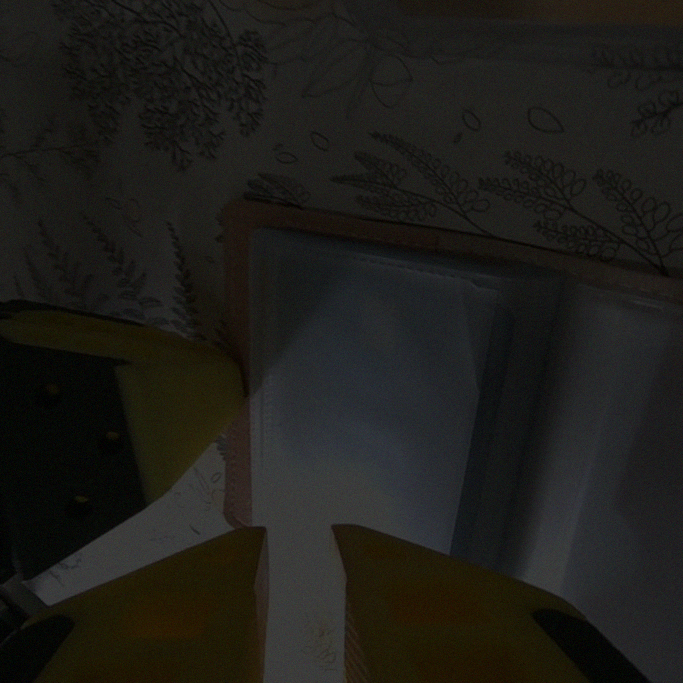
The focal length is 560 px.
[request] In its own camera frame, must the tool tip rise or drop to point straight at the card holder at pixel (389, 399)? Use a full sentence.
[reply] For pointing at the card holder at pixel (389, 399), the required shift in the wrist image is up.
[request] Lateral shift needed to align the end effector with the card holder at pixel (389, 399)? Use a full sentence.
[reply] Centering the tool tip on the card holder at pixel (389, 399) calls for a sideways translation of 19 mm to the right.
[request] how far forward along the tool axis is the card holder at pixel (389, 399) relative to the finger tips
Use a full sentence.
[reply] The fingertips would draw level with the card holder at pixel (389, 399) after a forward move of 31 mm.
